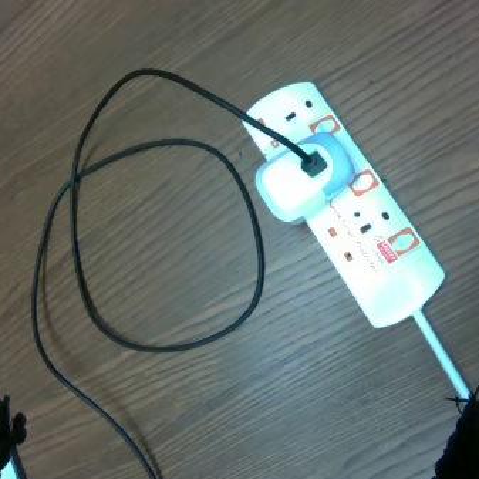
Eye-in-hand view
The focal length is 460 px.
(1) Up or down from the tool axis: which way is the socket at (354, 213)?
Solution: down
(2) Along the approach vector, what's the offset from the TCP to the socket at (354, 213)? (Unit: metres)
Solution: 0.262
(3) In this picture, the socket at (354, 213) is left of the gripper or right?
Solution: right
